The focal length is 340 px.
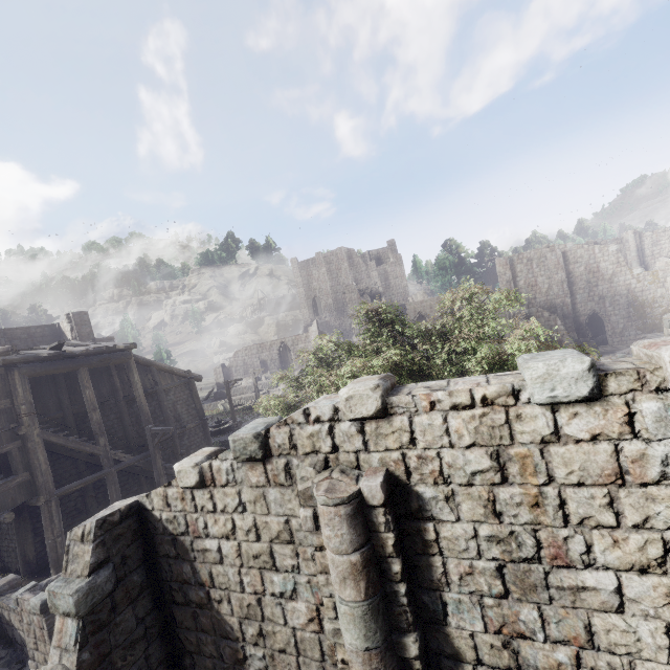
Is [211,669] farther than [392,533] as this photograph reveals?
Yes

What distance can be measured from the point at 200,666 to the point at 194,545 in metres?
2.52

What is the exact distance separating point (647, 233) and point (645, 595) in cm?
5237

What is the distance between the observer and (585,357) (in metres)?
3.46

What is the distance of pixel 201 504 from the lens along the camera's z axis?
599 centimetres

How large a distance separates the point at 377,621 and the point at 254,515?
2353 millimetres

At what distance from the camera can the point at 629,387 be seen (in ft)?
11.1

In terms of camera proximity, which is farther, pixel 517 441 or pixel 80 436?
pixel 80 436

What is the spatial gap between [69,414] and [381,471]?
1763 cm

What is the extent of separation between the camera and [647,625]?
352 cm

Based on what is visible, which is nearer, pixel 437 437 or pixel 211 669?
pixel 437 437

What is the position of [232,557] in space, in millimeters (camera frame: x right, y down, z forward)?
(-1773, 3865, 5820)

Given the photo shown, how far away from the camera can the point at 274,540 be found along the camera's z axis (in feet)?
17.8

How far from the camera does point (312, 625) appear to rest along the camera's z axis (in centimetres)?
529

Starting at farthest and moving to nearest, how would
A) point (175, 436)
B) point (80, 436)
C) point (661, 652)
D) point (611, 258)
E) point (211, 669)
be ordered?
1. point (611, 258)
2. point (175, 436)
3. point (80, 436)
4. point (211, 669)
5. point (661, 652)

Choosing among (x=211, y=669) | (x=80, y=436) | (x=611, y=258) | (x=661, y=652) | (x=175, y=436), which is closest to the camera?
(x=661, y=652)

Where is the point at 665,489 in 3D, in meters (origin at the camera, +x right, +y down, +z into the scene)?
(3.31, 1.55, 3.35)

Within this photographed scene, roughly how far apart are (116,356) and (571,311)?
41532 mm

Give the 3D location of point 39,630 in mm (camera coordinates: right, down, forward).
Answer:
(-7283, 7283, 8250)

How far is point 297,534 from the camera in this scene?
5.22 m

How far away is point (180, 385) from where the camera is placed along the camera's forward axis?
21828 mm

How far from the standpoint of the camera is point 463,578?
426cm

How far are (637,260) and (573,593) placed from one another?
51173 millimetres
